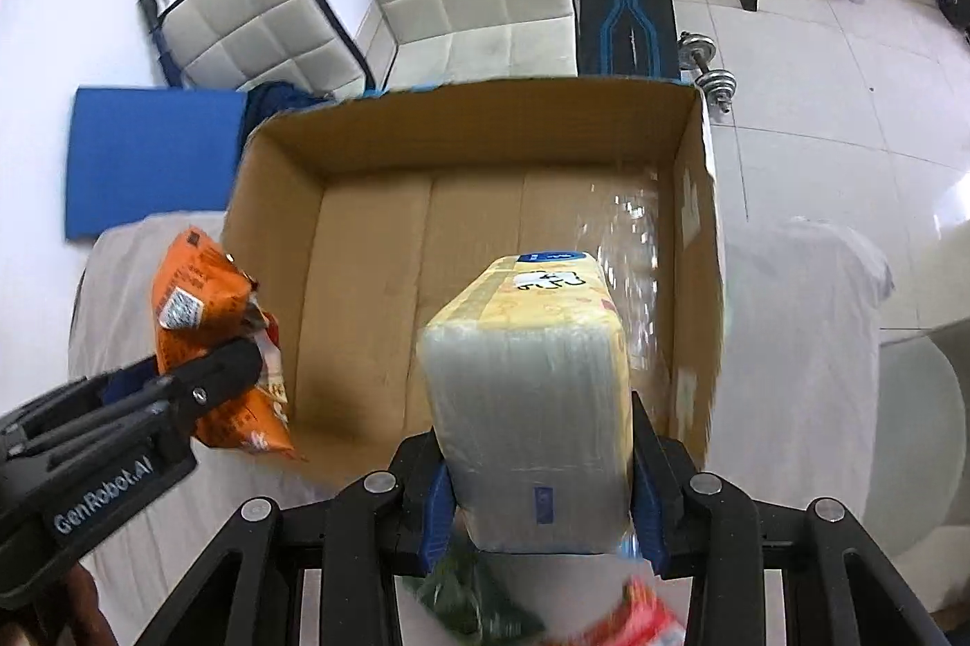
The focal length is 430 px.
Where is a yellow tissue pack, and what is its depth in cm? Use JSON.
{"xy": [523, 360], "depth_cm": 7.5}
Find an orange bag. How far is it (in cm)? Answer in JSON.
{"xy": [204, 301], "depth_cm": 11.2}
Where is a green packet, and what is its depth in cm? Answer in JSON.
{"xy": [473, 607], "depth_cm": 25.5}
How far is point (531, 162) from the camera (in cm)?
33.0
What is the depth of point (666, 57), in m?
1.040
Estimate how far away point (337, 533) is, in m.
0.057
